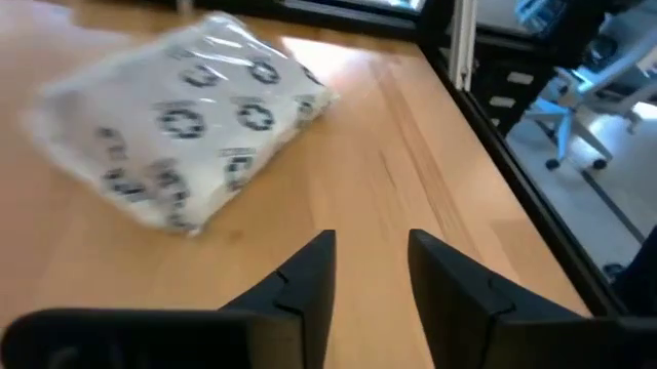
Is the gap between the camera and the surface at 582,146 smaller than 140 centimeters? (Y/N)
N.
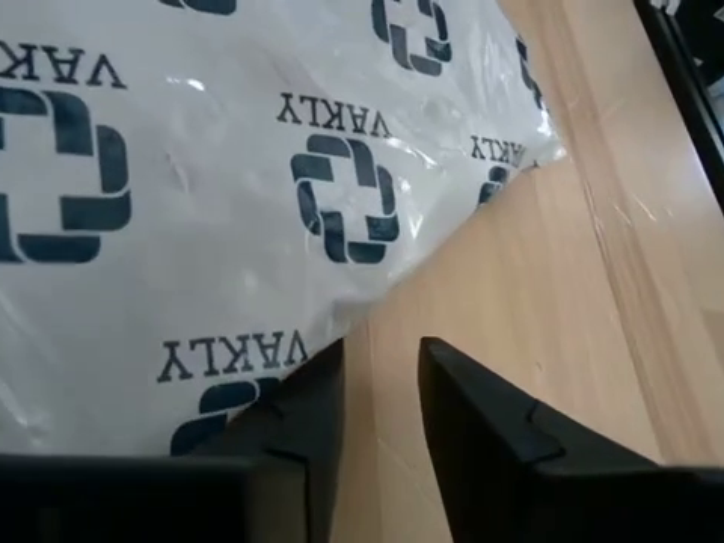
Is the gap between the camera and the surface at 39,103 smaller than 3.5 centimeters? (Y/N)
N.
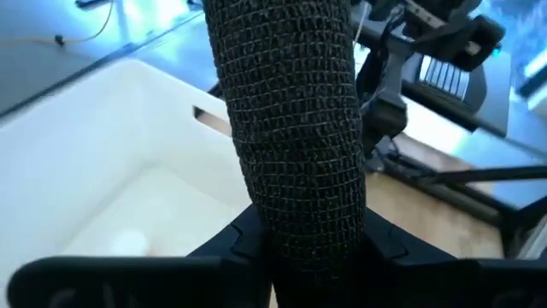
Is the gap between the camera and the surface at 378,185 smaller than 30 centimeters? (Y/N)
N.
